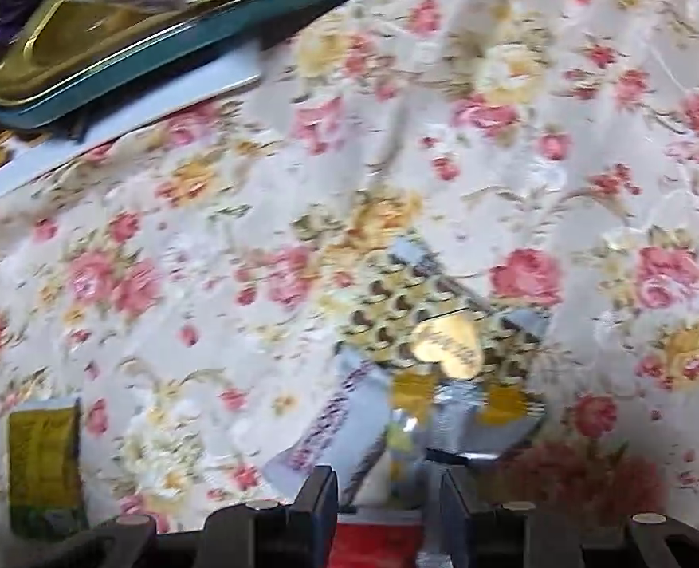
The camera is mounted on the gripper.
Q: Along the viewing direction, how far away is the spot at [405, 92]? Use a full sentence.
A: The distance from the camera to the spot at [405, 92] is 0.230 m.
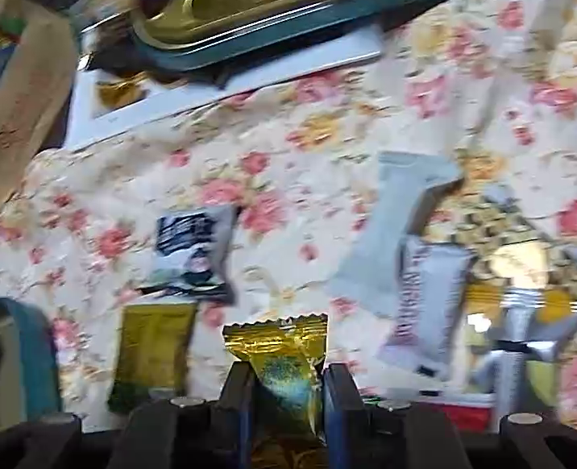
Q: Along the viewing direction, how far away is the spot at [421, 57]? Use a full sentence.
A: The distance from the camera to the spot at [421, 57] is 0.310 m.
